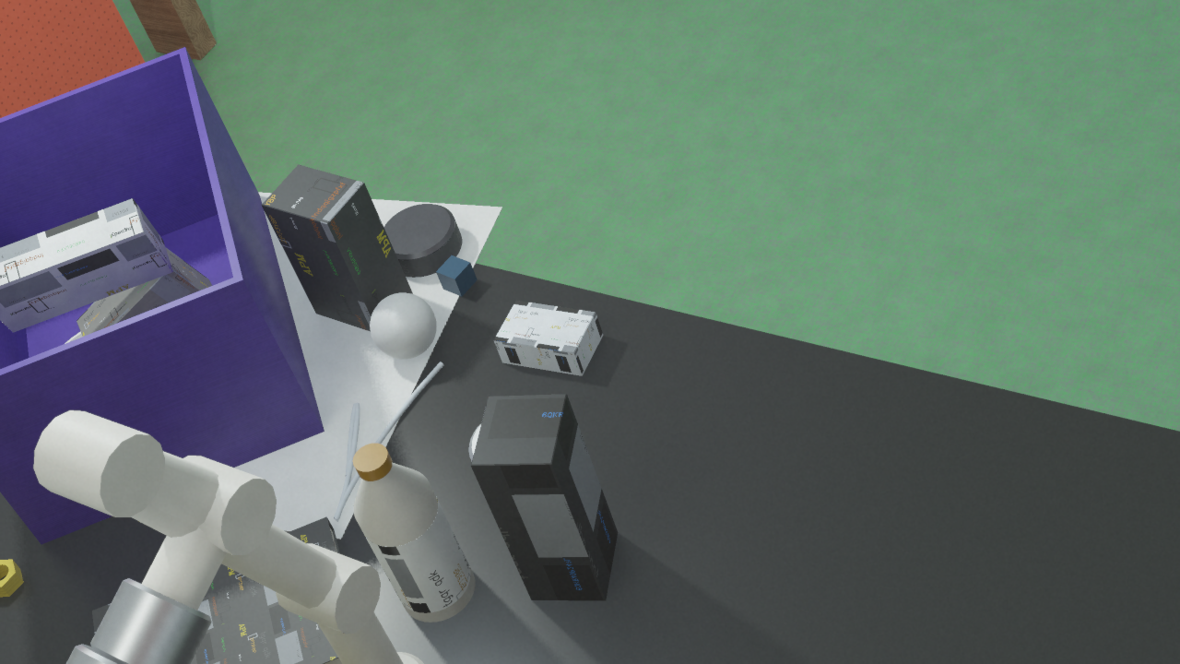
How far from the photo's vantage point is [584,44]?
11.404 ft

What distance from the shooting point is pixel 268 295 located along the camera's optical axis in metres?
1.707

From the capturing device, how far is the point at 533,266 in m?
3.068

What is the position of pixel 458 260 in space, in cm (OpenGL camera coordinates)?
(-13.8, 7.5, -180.5)

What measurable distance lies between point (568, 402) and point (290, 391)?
37.3cm

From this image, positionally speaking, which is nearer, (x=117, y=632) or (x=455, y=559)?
(x=117, y=632)

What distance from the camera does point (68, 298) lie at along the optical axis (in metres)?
1.683

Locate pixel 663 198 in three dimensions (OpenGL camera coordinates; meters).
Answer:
(0.133, 0.241, -3.109)

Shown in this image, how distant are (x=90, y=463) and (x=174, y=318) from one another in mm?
511

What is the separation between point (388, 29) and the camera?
144.61 inches

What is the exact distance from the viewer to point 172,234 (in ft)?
6.509

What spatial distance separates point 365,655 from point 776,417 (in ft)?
1.484

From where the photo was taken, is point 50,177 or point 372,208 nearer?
point 372,208

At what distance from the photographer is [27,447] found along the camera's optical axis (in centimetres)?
161.6

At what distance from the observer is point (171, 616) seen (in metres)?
1.146

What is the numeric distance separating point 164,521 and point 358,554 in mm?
469

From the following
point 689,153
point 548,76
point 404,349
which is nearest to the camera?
point 404,349
